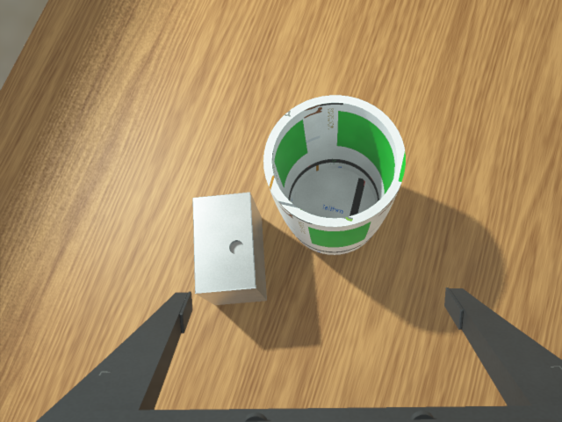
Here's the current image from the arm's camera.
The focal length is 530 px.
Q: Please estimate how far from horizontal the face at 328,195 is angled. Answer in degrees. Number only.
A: 0
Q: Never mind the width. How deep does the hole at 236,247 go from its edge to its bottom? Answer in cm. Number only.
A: 0.4
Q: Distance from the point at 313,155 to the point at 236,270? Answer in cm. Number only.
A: 10.2
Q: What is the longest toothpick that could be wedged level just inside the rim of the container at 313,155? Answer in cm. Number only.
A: 7.0
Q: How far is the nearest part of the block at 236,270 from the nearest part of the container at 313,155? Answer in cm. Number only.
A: 1.4
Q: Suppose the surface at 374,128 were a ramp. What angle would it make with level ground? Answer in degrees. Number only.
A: 89
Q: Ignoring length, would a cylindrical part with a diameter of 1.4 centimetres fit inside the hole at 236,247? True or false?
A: False
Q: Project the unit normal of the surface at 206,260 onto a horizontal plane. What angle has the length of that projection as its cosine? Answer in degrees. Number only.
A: 90
